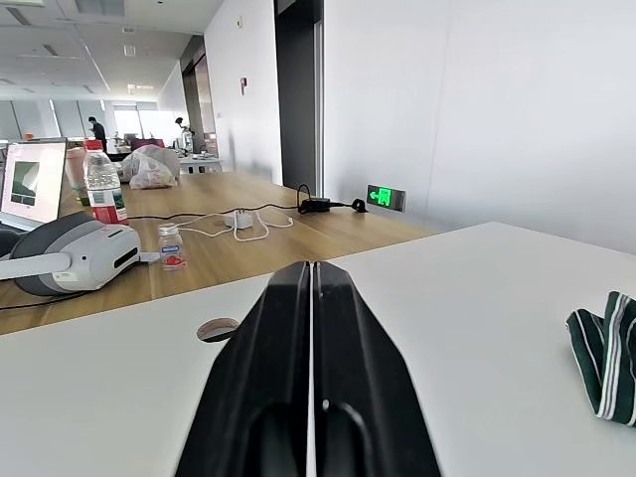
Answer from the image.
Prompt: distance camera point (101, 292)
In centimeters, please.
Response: 45.3

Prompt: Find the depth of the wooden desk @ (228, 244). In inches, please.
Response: 25.7

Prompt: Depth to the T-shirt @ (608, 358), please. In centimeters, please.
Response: 26.6

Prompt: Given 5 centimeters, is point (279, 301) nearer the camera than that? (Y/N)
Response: N

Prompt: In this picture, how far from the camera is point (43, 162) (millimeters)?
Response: 688

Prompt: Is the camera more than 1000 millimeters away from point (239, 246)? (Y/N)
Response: N

